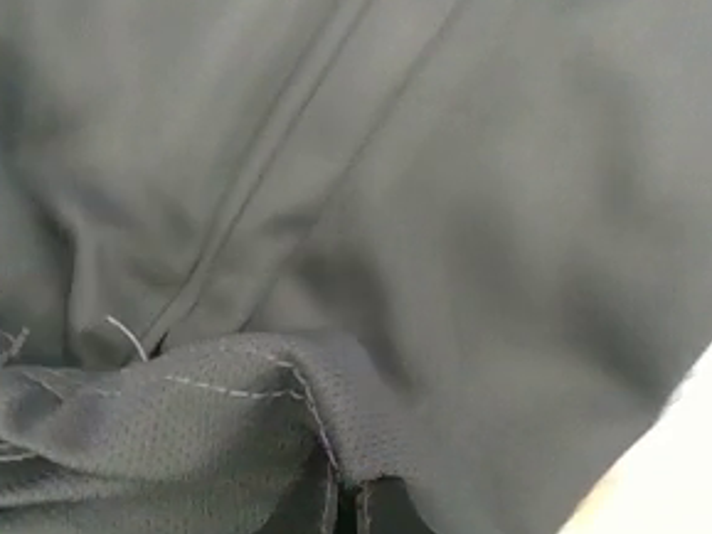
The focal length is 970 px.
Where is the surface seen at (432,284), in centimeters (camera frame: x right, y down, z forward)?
(1.7, 0.4, 21.7)

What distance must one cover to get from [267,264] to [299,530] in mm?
122

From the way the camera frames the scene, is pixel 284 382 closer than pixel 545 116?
Yes

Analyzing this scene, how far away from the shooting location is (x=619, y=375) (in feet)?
0.689

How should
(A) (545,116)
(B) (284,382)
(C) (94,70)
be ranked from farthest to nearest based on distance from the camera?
1. (C) (94,70)
2. (A) (545,116)
3. (B) (284,382)

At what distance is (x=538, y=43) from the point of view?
208mm

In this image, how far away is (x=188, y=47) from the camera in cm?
22.5

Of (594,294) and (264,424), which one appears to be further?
(594,294)

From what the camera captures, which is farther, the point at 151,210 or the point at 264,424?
the point at 151,210

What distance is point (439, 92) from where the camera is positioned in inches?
8.39

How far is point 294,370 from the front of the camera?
0.140m

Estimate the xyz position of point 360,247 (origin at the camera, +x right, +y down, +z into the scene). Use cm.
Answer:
(0.1, -0.4, 22.0)

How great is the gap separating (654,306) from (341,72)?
0.085 m

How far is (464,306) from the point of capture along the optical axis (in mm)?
216

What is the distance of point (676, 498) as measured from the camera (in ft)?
0.687

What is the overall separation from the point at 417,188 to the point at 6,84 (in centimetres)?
10.1

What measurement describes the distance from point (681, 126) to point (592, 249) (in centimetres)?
3.1

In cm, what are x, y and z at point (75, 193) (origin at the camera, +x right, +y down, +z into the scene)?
(-6.6, -1.7, 22.9)

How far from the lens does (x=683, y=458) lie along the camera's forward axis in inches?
8.20

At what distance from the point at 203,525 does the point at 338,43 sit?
11.4 cm

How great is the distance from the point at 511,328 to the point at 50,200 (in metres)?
0.111

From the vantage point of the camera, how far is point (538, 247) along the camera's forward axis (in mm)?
211

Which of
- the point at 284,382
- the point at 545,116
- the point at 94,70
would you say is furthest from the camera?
the point at 94,70
